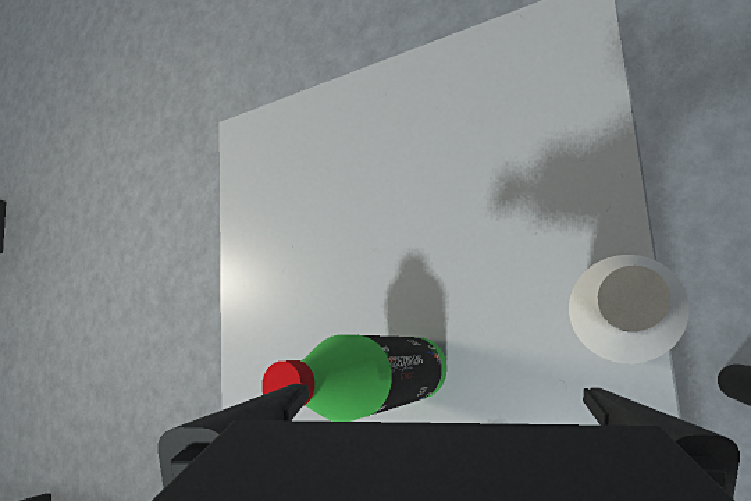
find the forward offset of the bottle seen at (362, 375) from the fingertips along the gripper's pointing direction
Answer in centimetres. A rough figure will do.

The bottle seen at (362, 375) is 12 centimetres ahead.

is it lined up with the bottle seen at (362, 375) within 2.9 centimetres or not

no

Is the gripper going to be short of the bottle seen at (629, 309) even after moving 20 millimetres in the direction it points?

yes

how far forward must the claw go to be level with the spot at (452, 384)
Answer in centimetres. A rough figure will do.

That'd be 25 centimetres.

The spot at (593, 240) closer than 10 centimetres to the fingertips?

no

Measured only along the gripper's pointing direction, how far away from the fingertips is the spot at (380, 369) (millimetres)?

The spot at (380, 369) is 138 millimetres ahead.

